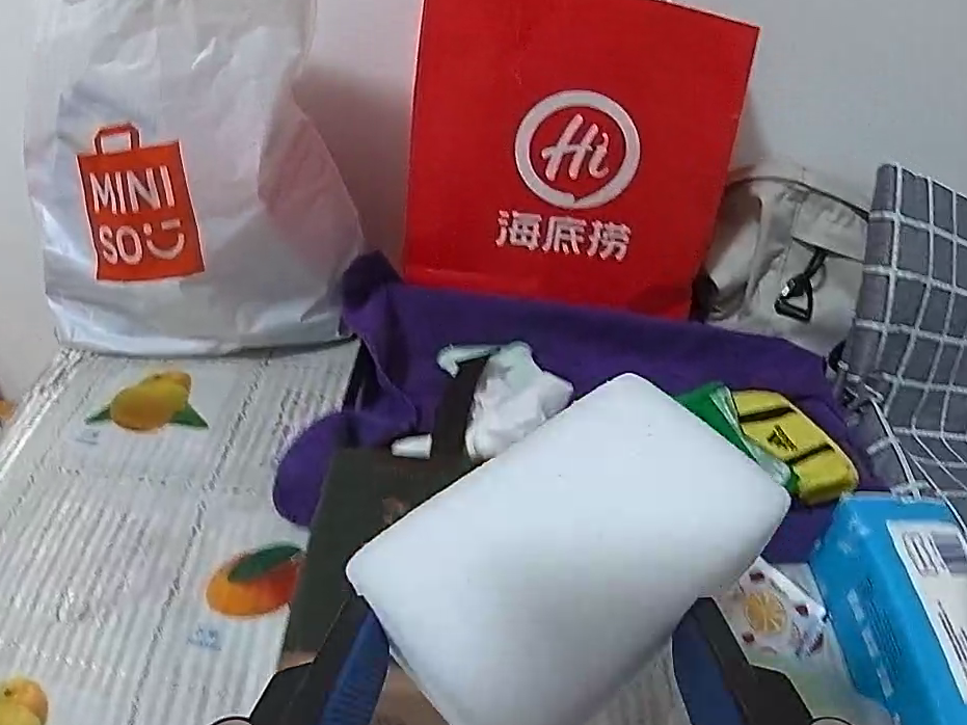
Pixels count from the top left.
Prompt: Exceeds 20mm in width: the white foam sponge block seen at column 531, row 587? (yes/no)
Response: Yes

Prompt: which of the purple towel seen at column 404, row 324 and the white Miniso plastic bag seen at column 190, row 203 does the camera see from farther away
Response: The purple towel

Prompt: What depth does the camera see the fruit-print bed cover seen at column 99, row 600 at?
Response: 26.0cm

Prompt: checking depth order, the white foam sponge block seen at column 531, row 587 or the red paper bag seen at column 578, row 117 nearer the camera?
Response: The white foam sponge block

